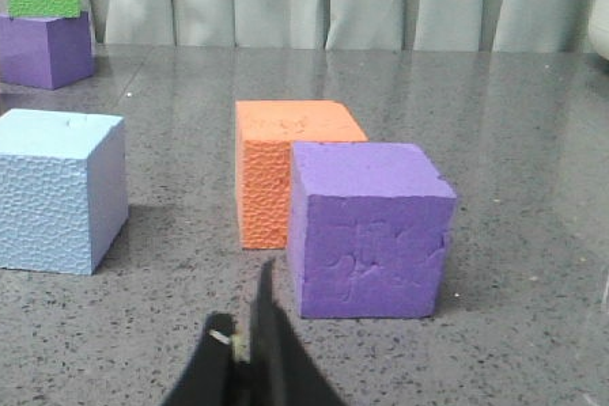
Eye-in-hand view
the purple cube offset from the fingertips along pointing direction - 5.7 in
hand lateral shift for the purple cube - Right by 1.9 in
